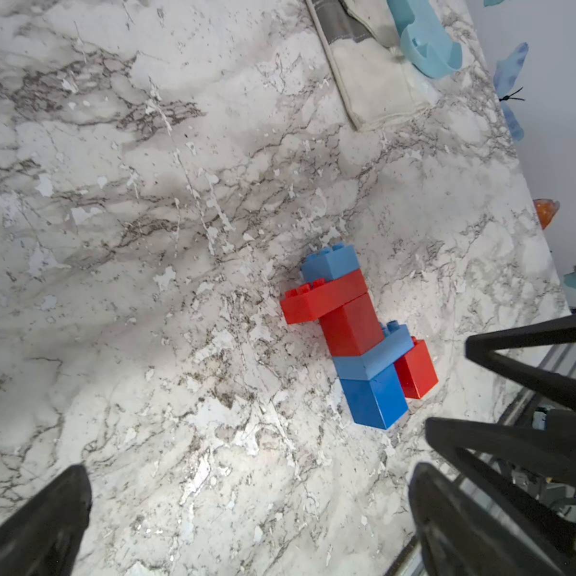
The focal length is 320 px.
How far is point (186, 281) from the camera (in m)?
0.22
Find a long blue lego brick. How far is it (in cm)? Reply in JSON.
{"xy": [363, 366], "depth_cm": 24.5}
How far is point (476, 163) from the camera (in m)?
0.46
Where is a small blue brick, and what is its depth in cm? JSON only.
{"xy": [328, 265], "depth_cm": 24.2}
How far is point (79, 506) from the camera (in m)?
0.09
